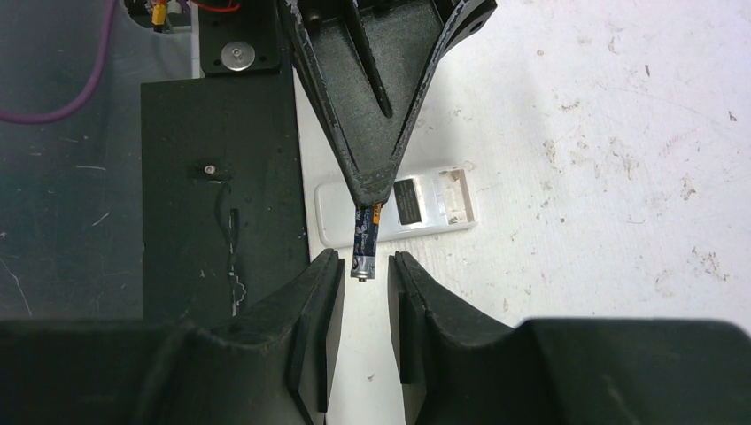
Q: Is the slim dark battery sitting within 2 cm of the gripper's centerline?
A: Yes.
Q: Is 30 cm of forward travel enough to carry the fingertips beyond the point where they line up with the dark label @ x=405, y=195?
A: Yes.
Q: The dark label is fixed. To meet it, should the slim dark battery go farther from the camera or closer to the camera? Reply with one of those two words.
A: farther
